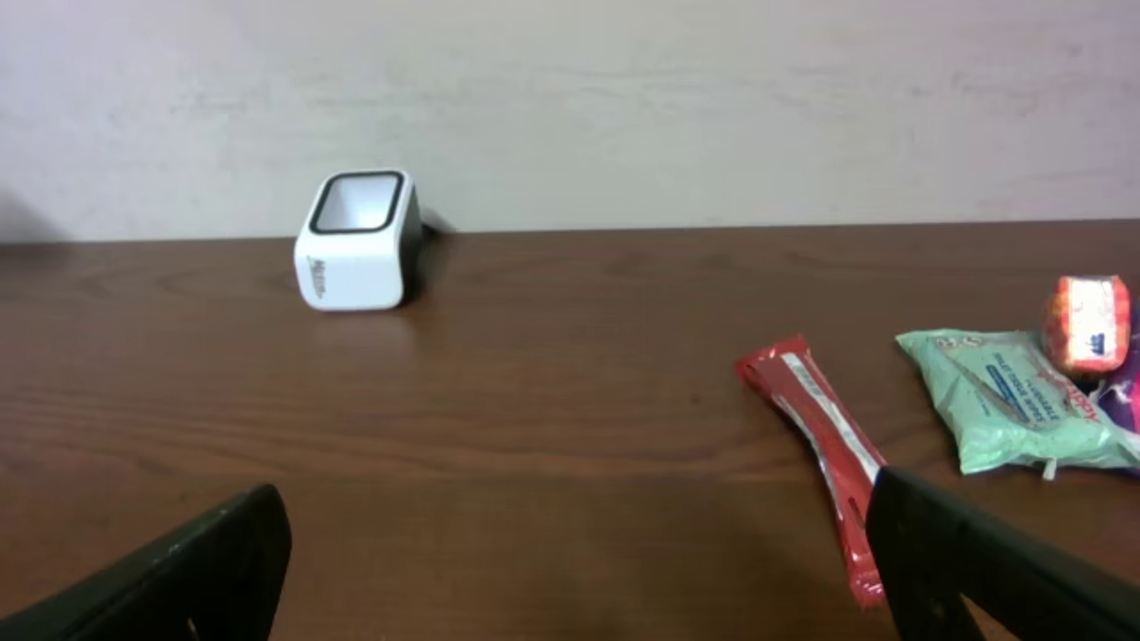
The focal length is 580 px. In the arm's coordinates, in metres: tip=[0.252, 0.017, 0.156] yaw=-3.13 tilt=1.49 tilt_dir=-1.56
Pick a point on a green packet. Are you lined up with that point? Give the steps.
Green packet: pixel (1023, 419)
Going straight down, the gripper lands: below the image
Gap right in the image ≈ 0.241 m
Gap up in the image ≈ 0.181 m
Image right, in the arm's axes = (cos(yaw), sin(yaw)) = (cos(-3.13), sin(-3.13)) = (-1.000, -0.012)
Image up, in the arm's axes = (-sin(yaw), cos(yaw)) = (0.012, -1.000)
Move = gap right × image right + gap up × image up = 0.241 × (-1.000, -0.012) + 0.181 × (0.012, -1.000) = (-0.239, -0.184) m
Goal = tip + move = (0.252, 0.017) + (-0.239, -0.184) = (0.013, -0.167) m
Distance to move = √((-0.239)² + (-0.184)²) = 0.302 m
Lined up (within 0.02 m)? 0.302 ≥ 0.02, so no
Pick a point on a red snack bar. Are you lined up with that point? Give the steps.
Red snack bar: pixel (777, 367)
Going straight down, the gripper lands: below the image
Gap right in the image ≈ 0.129 m
Gap up in the image ≈ 0.249 m
Image right, in the arm's axes = (cos(yaw), sin(yaw)) = (cos(-3.13), sin(-3.13)) = (-1.000, -0.012)
Image up, in the arm's axes = (-sin(yaw), cos(yaw)) = (0.012, -1.000)
Move = gap right × image right + gap up × image up = 0.129 × (-1.000, -0.012) + 0.249 × (0.012, -1.000) = (-0.126, -0.251) m
Goal = tip + move = (0.252, 0.017) + (-0.126, -0.251) = (0.126, -0.234) m
Distance to move = √((-0.126)² + (-0.251)²) = 0.281 m
Lined up (within 0.02 m)? 0.281 ≥ 0.02, so no
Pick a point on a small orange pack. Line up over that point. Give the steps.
Small orange pack: pixel (1087, 312)
Going straight down, the gripper lands: below the image
Gap right in the image ≈ 0.294 m
Gap up in the image ≈ 0.226 m
Image right, in the arm's axes = (cos(yaw), sin(yaw)) = (cos(-3.13), sin(-3.13)) = (-1.000, -0.012)
Image up, in the arm's axes = (-sin(yaw), cos(yaw)) = (0.012, -1.000)
Move = gap right × image right + gap up × image up = 0.294 × (-1.000, -0.012) + 0.226 × (0.012, -1.000) = (-0.291, -0.230) m
Goal = tip + move = (0.252, 0.017) + (-0.291, -0.230) = (-0.039, -0.213) m
Distance to move = √((-0.291)² + (-0.230)²) = 0.371 m
Lined up already (within 0.02 m)? 0.371 ≥ 0.02, so no
